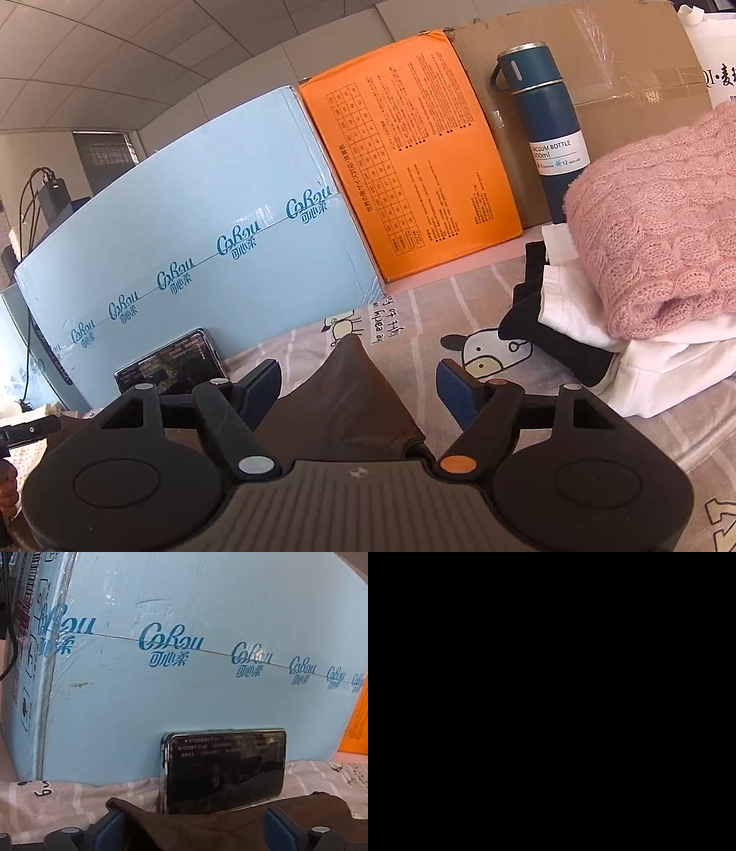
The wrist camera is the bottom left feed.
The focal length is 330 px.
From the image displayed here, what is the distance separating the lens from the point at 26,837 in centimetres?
15.9

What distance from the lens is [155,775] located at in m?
0.262

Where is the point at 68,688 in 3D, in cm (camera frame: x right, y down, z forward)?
(-7.1, -0.9, 19.5)

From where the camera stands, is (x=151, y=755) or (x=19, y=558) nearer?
(x=151, y=755)

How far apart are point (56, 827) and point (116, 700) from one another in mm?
91

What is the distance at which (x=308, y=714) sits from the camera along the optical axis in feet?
1.249

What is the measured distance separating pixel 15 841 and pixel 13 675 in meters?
0.154

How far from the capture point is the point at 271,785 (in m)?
0.327

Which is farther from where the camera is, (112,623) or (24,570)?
(24,570)

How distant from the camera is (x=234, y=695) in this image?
0.285 metres

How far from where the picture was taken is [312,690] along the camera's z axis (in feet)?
1.201

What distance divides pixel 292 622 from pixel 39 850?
0.288m

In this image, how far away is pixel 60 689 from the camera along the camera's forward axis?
19.2cm

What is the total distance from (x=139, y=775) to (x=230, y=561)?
0.178m

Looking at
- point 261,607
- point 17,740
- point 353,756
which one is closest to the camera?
point 17,740

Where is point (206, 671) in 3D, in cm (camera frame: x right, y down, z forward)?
(1.7, -2.4, 25.6)

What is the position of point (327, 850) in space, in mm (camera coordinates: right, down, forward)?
(40, 41, 80)

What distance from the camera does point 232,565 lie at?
23.4 centimetres

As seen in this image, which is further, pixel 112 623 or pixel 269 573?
pixel 269 573

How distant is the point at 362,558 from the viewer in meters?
4.386

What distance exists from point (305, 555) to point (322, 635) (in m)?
0.099

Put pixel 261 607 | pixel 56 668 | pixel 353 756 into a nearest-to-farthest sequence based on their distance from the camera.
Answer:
pixel 56 668, pixel 261 607, pixel 353 756

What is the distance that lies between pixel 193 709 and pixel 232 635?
66 mm
